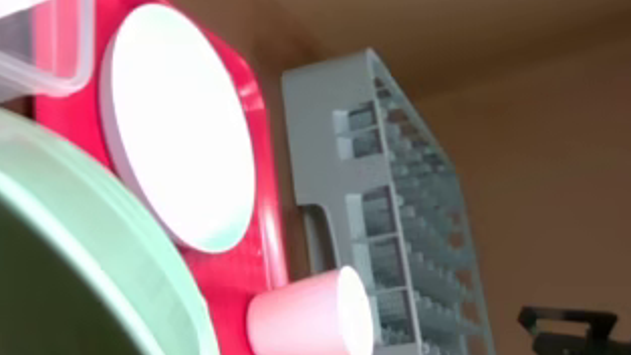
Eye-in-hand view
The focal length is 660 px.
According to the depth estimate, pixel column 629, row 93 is one hundred eleven centimetres from the camera.
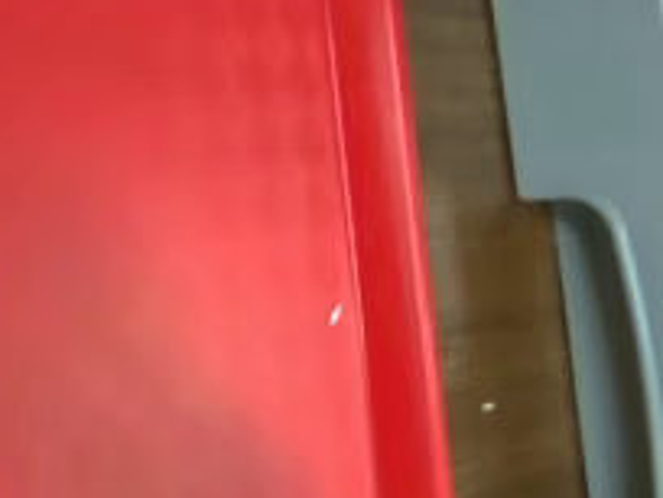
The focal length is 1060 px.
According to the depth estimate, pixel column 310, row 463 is twenty-nine centimetres from the camera.
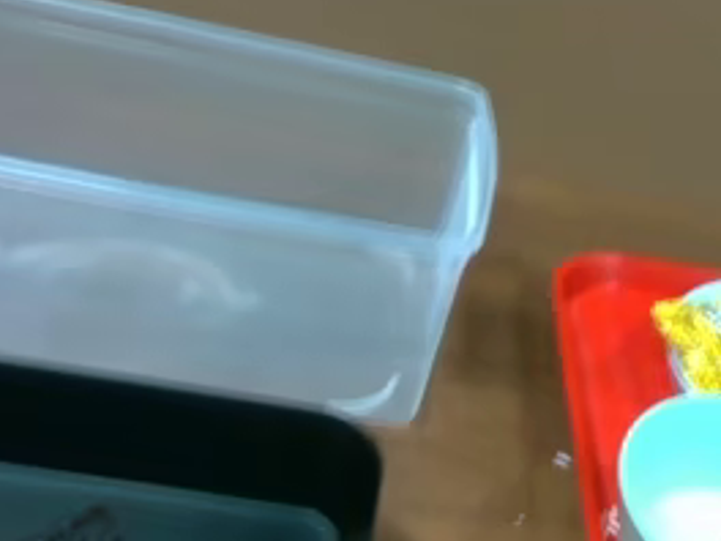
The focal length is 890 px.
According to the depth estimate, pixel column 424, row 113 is forty-seven centimetres from the camera.
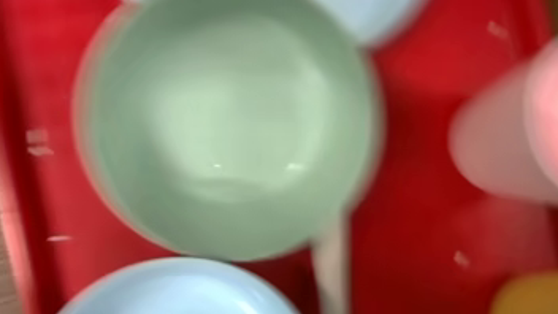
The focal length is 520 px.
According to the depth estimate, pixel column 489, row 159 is twenty-five centimetres from the camera.
